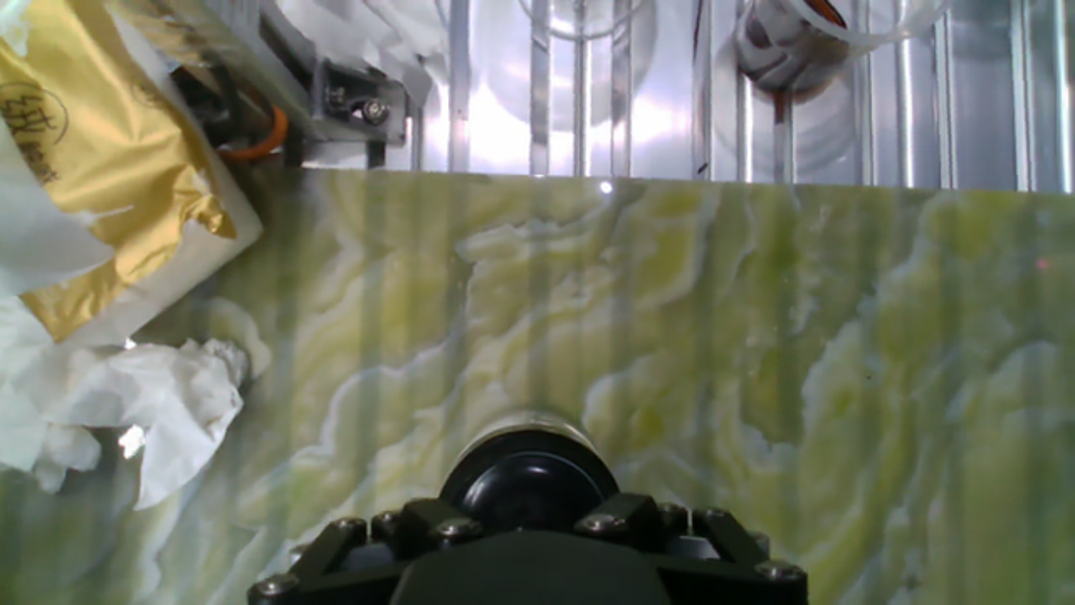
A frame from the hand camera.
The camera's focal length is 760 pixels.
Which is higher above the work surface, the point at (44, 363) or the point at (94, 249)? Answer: The point at (94, 249).
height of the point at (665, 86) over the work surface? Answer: 0 millimetres.
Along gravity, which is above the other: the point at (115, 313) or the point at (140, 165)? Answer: The point at (140, 165).
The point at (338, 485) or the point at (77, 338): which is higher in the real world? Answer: The point at (77, 338).
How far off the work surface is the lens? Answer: 359 millimetres.
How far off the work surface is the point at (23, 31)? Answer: 66 millimetres.
